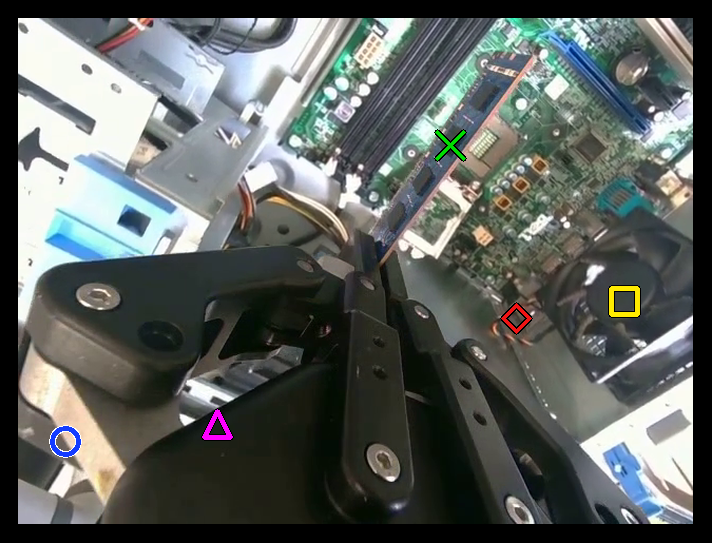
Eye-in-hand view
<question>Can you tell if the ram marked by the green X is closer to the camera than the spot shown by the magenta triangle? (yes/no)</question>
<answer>no</answer>
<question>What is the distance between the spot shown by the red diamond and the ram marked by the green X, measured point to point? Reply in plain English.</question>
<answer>About 0.244 metres apart.</answer>
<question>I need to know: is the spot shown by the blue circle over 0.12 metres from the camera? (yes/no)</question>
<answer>no</answer>
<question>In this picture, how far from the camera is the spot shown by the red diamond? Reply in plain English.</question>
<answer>It's roughly 0.340 metres from the lens.</answer>
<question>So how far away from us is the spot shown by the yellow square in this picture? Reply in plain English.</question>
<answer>Roughly 0.254 metres.</answer>
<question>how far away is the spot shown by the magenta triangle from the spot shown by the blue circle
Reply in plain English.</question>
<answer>Best guess: 0.025 metres.</answer>
